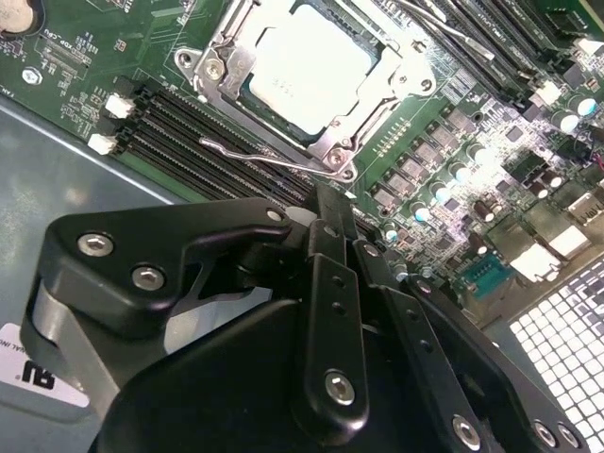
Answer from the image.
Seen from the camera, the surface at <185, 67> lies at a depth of 16.7 cm.
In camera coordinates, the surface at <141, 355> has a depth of 6.7 cm.
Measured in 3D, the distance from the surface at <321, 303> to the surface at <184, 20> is 14.0 cm.
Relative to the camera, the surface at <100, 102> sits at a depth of 17.5 cm.
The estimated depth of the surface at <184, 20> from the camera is 15.8 cm.
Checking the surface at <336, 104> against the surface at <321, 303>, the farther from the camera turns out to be the surface at <336, 104>.
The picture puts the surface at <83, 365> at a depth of 6.7 cm.
